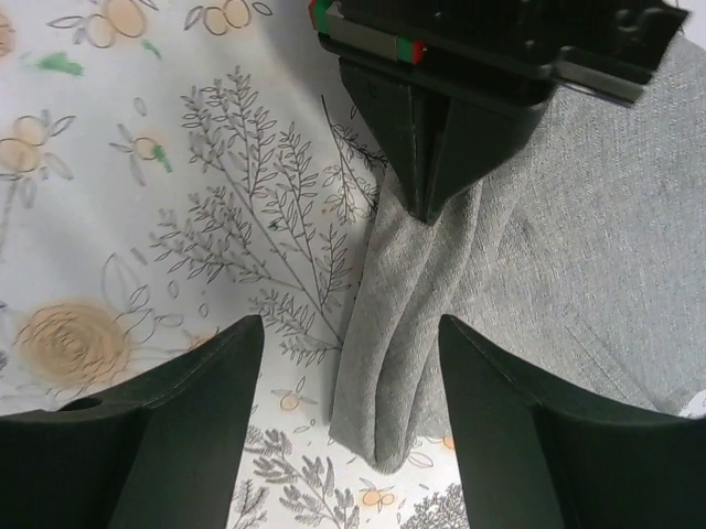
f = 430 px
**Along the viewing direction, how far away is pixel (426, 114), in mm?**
Approx. 121 mm.

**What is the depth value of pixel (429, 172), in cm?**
Approx. 14.7 cm.

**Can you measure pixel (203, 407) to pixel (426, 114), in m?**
Approx. 0.095 m.

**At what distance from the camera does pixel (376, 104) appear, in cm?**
Approx. 12.5 cm.

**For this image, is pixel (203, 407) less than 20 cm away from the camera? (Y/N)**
Y.

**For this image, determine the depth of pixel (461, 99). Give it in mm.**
Approx. 105 mm.

